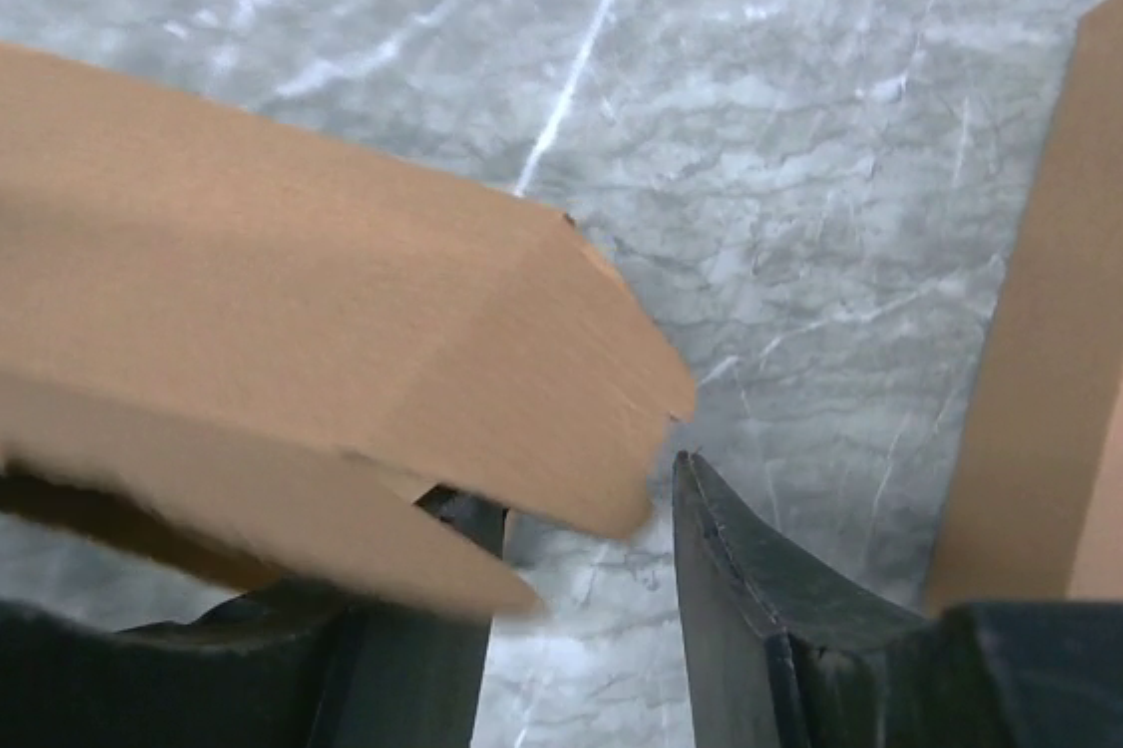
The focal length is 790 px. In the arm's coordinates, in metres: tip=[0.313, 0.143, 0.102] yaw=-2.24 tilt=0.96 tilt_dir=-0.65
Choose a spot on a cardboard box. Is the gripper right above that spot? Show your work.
Cardboard box: pixel (1098, 463)
Going straight down, the gripper lands at: (607, 460)
Offset right in the image: about 0.117 m
Offset up in the image: about 0.001 m
Image right, in the arm's axes = (cos(yaw), sin(yaw)) = (cos(-2.24), sin(-2.24)) = (-0.620, -0.784)
Image up, in the arm's axes = (-sin(yaw), cos(yaw)) = (0.784, -0.620)
Move = offset right * image right + offset up * image up = 0.117 * (-0.620, -0.784) + 0.001 * (0.784, -0.620) = (-0.072, -0.092) m
Target = tip + move = (0.313, 0.143) + (-0.072, -0.092) = (0.241, 0.051) m
Distance to move = sqrt((-0.072)^2 + (-0.092)^2) = 0.117 m
Lined up (within 0.02 m)? 0.117 >= 0.02, so no
